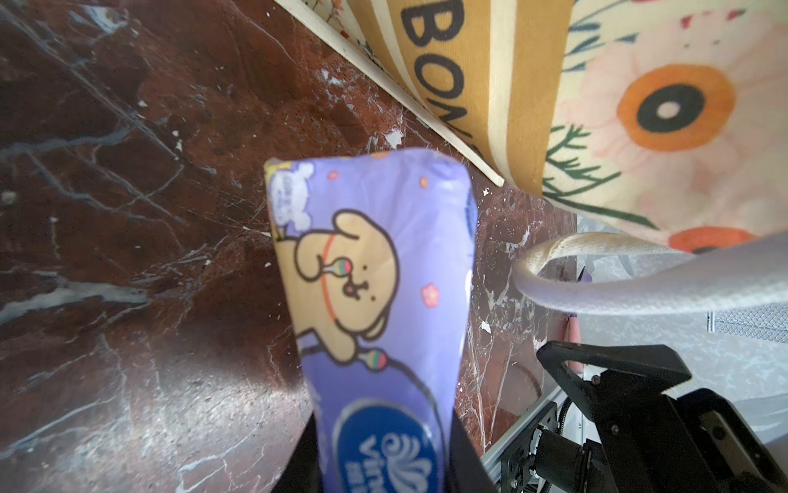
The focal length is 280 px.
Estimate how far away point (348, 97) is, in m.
0.204
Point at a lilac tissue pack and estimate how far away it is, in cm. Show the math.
Pixel: (373, 220)
Edge pixels: (294, 331), (467, 317)
Span in pixels = sqrt((467 - 294)^2 + (331 - 317)^2) = 174 px
Actual span: about 3.7 cm
Depth = focal length * actual span / span in pixels = 280 * 3.7 / 174 = 6.0 cm
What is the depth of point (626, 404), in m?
0.176
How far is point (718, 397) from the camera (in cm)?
15.6
